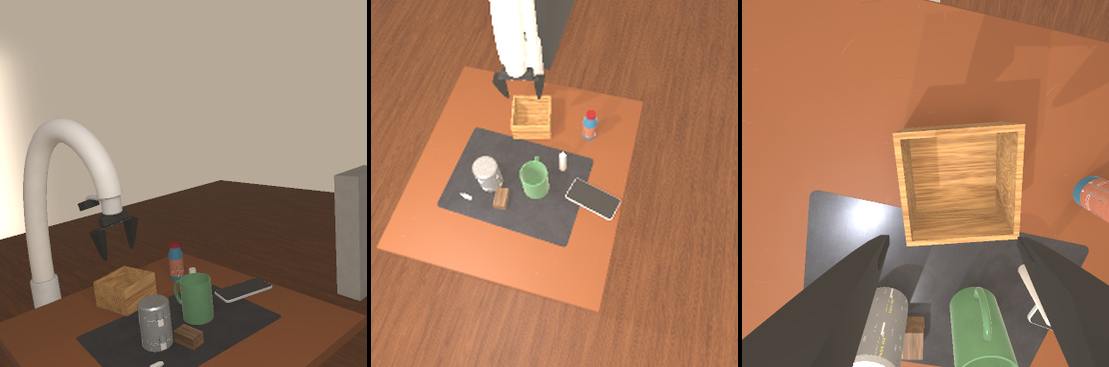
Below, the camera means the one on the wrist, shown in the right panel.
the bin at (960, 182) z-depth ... 0.292 m
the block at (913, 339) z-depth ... 0.349 m
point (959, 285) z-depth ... 0.350 m
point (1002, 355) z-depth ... 0.251 m
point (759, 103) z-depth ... 0.275 m
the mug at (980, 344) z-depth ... 0.263 m
